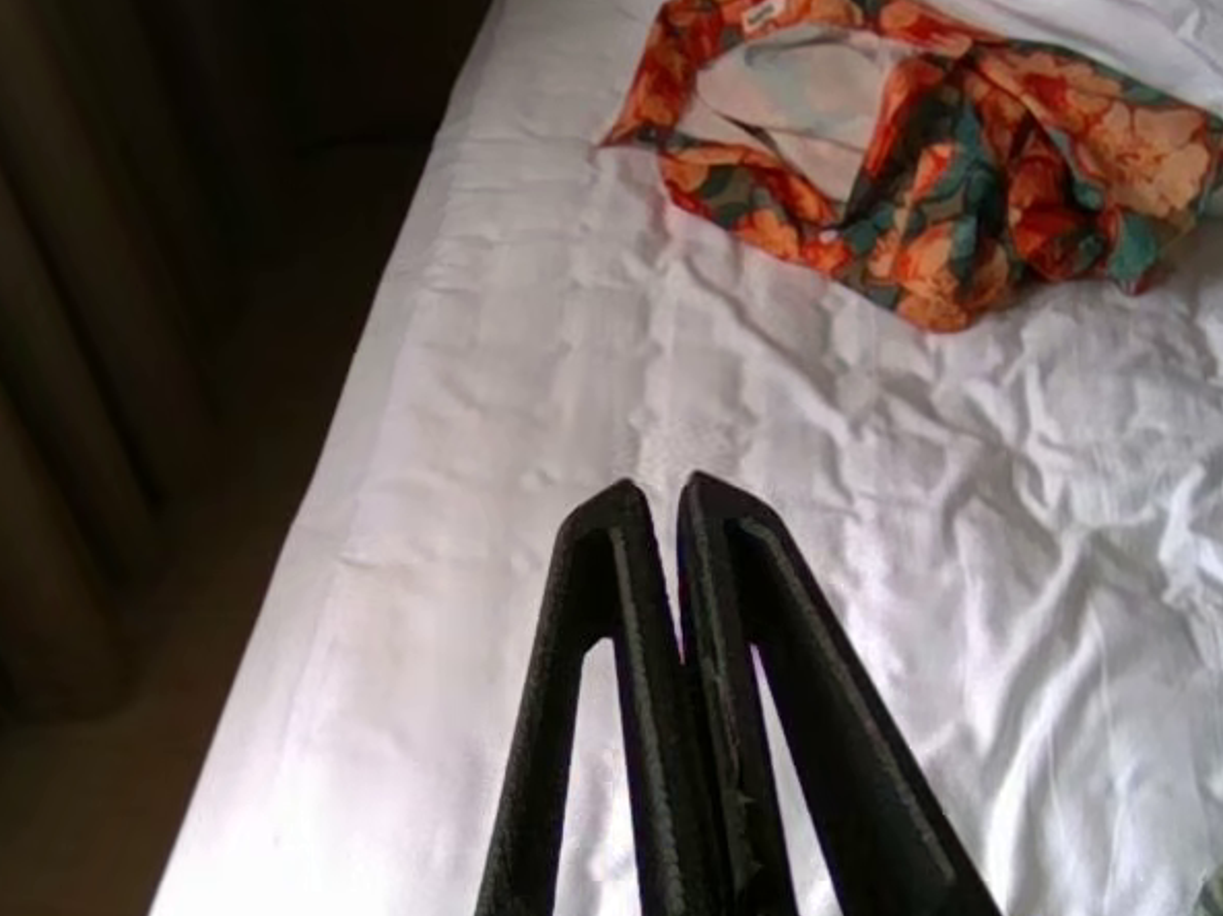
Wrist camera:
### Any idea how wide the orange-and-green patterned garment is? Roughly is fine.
20 cm

